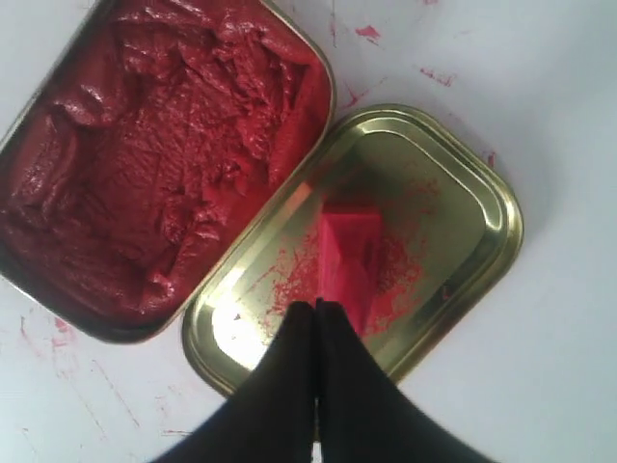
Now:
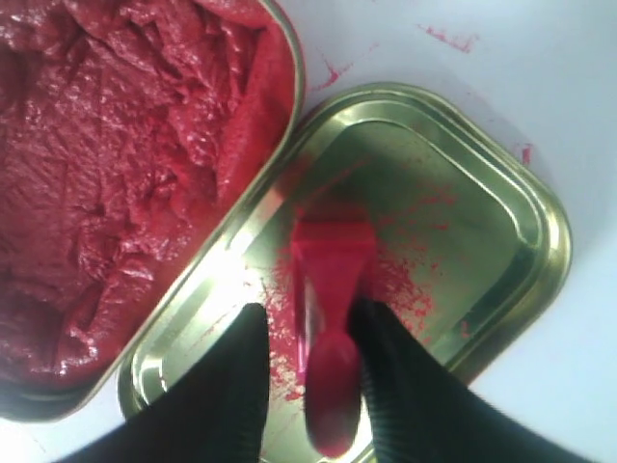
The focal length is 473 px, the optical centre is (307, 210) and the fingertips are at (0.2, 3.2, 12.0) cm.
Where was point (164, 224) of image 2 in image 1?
[229, 199]
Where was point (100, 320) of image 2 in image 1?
[178, 268]
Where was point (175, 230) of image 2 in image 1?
[238, 203]
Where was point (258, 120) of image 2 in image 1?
[302, 127]
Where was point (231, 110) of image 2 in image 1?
[282, 120]
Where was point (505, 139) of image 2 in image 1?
[476, 148]
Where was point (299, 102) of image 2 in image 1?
[331, 116]
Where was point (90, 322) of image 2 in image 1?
[170, 270]
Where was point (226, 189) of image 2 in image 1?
[275, 176]
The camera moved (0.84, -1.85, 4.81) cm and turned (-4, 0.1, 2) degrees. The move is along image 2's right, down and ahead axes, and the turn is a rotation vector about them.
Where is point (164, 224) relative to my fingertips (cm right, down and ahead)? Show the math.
Match in image 1: (229, 199)
Lens distortion: small
With the camera's turn undone = (229, 199) rotated by (4, -0.1, -2) degrees = (227, 169)
Shift in x = 227 - 164 = 63 px
Pixels from centre = 227 - 307 = -80 px
Depth = (focal length × move right - pixels from centre × move ahead) / shift = (473 × 0.84 - (-80) × 4.81) / 63 = (397.32 - (-384.8)) / 63 = 782.12 / 63 = 12.4 cm
Right of the camera = (x - centre x) × depth / focal length = (164 - 307) × 12.4 / 473 = -3.7 cm
Down from the camera = (y - centre y) × depth / focal length = (224 - 210) × 12.4 / 473 = 0.4 cm
From the fingertips = (right, down, depth) - fingertips = (-3.7, 0.4, 12.4) - (0.2, 3.2, 12.0) = (-3.9, -2.8, 0.4) cm
Between the fingers? no
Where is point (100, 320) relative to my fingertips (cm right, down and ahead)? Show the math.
Match in image 1: (178, 268)
Lens distortion: small
With the camera's turn undone = (178, 268) rotated by (4, -0.1, -2) degrees = (179, 239)
Shift in y = 239 - 320 = -81 px
Pixels from centre = 239 - 210 = 29 px
Depth = (focal length × move down - pixels from centre × move ahead) / shift = (473 × (-1.85) - 29 × 4.81) / (-81) = (-875.05 - 139.49) / (-81) = -1014.54 / (-81) = 12.5 cm
Right of the camera = (x - centre x) × depth / focal length = (100 - 307) × 12.5 / 473 = -5.5 cm
Down from the camera = (y - centre y) × depth / focal length = (320 - 210) × 12.5 / 473 = 2.9 cm
From the fingertips = (right, down, depth) - fingertips = (-5.5, 2.9, 12.5) - (0.2, 3.2, 12.0) = (-5.7, -0.3, 0.5) cm
Between the fingers? no
